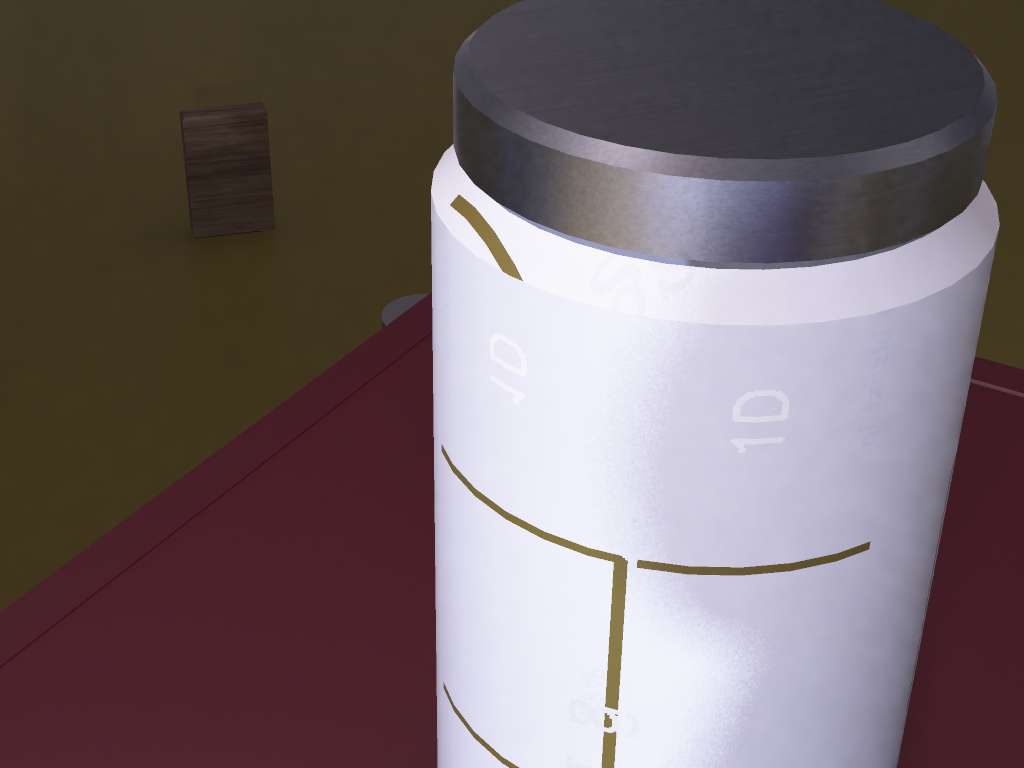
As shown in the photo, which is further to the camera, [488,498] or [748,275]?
[488,498]

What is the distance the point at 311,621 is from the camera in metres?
0.345

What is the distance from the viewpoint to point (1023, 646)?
0.342 metres

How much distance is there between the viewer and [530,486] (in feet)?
0.747

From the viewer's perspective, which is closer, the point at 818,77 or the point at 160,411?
the point at 818,77

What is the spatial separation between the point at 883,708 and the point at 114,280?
273.3 cm

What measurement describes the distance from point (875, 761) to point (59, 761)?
0.151 metres

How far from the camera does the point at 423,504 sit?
15.01 inches

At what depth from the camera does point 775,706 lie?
0.238 metres

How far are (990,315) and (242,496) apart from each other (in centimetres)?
258.9

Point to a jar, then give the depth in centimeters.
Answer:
(699,377), 20.8 centimeters

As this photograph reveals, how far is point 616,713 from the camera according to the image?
0.787ft

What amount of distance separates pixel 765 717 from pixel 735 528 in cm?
3.6

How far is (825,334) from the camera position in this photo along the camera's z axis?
206mm

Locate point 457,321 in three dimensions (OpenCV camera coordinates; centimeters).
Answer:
(-0.8, -0.9, 22.9)

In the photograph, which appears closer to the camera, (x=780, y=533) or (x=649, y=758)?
(x=780, y=533)

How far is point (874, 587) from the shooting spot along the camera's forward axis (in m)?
0.235

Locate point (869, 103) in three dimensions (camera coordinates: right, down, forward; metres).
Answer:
(0.046, -0.036, 0.213)
